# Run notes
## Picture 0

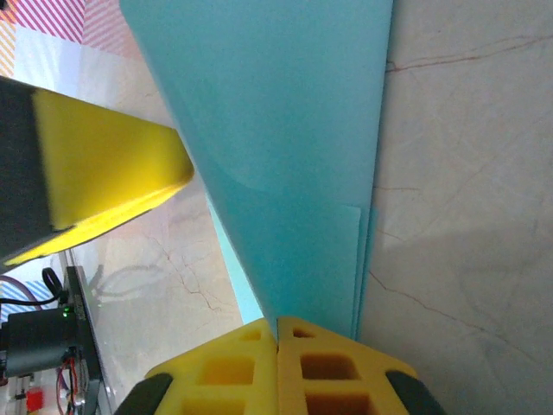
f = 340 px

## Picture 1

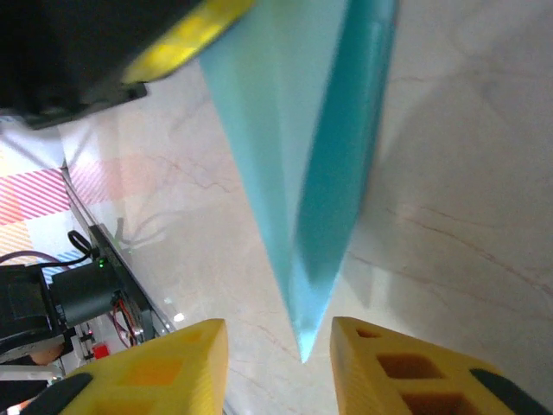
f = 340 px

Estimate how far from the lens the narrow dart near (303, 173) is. 10.9 cm
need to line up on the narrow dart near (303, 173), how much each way 0.8 cm to the right / 3.5 cm up
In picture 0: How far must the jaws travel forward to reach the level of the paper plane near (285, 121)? 2.2 cm
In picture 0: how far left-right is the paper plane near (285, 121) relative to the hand 0.2 cm to the right
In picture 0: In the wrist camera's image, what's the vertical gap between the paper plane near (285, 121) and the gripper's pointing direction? 5.4 cm up
